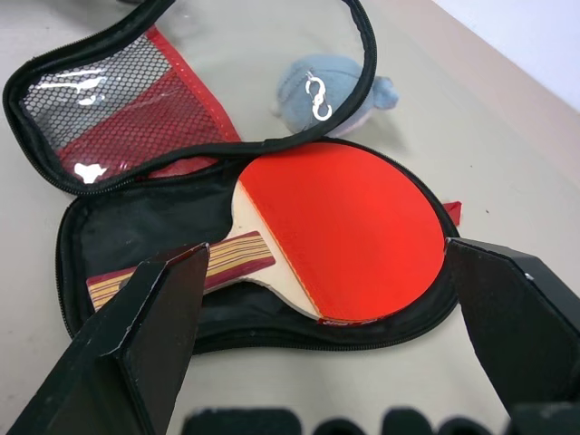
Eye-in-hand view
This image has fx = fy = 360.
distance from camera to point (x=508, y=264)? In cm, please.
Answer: Maybe 7.5 cm.
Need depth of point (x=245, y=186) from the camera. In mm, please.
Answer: Depth: 227 mm.
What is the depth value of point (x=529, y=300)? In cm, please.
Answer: Estimated at 6.8 cm.
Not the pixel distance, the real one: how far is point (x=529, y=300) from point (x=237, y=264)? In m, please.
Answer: Roughly 0.138 m in a straight line.
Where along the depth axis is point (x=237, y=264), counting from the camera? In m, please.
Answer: Roughly 0.185 m.
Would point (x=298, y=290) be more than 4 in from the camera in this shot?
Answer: Yes.
